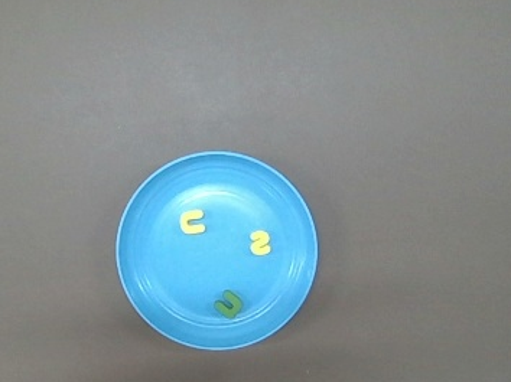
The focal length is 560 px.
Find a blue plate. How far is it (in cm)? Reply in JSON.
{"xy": [218, 231], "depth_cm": 56.7}
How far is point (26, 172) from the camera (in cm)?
57.3
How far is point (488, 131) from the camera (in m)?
0.548
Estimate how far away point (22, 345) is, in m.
0.598
